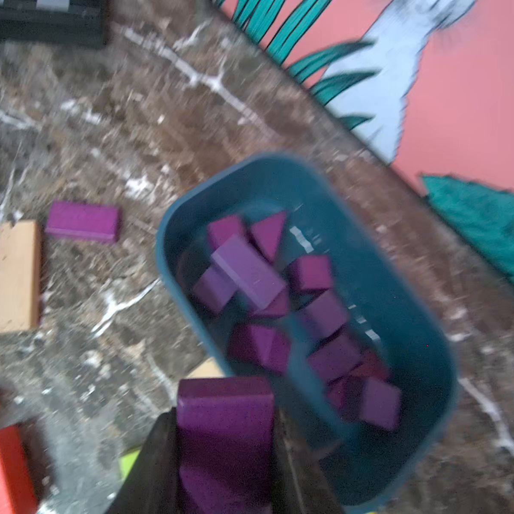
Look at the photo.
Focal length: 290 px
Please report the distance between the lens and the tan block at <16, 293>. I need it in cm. About 23.5 centimetres from the camera.
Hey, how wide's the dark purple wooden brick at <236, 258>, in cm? 3.1 centimetres
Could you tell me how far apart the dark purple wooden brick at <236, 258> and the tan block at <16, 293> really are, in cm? They're about 18.2 centimetres apart.
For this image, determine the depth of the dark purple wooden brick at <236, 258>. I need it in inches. Around 9.5 inches.
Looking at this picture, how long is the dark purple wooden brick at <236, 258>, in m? Around 0.060 metres, longest side.
